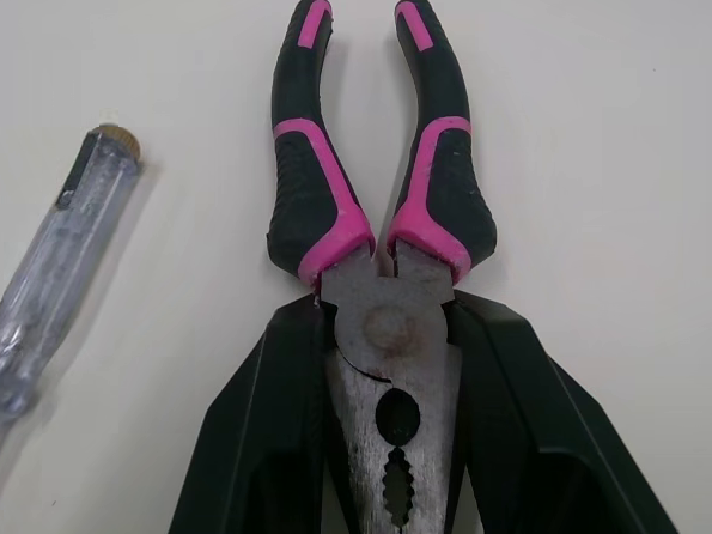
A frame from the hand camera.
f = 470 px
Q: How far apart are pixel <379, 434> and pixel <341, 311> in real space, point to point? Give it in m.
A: 0.022 meters
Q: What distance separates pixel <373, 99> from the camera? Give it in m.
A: 0.138 meters
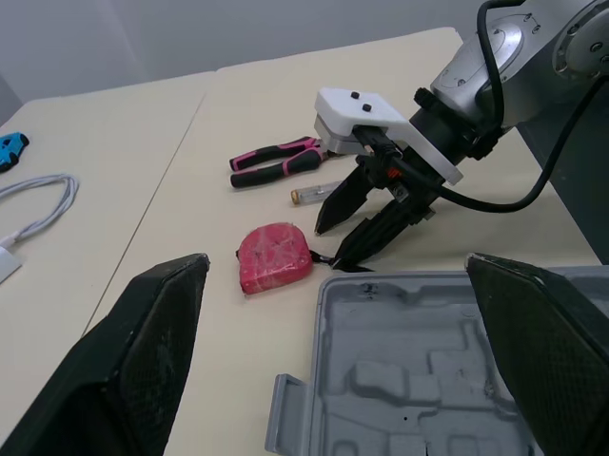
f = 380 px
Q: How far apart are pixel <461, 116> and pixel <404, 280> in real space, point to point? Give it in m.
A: 0.112 meters
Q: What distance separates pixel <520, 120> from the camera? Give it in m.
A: 0.231 meters
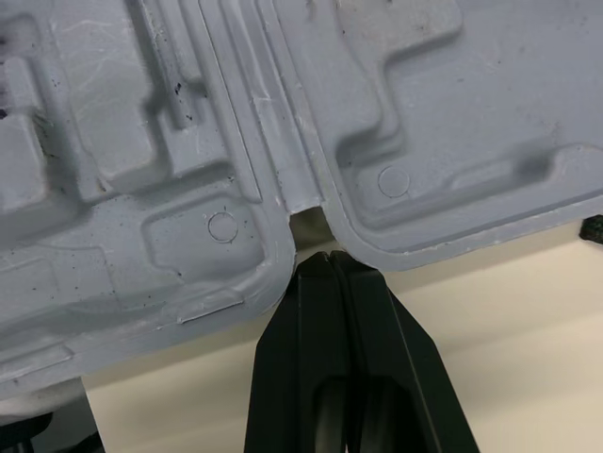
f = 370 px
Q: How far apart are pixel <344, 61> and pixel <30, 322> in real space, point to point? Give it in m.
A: 0.106 meters
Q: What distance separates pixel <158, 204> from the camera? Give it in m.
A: 0.097 meters
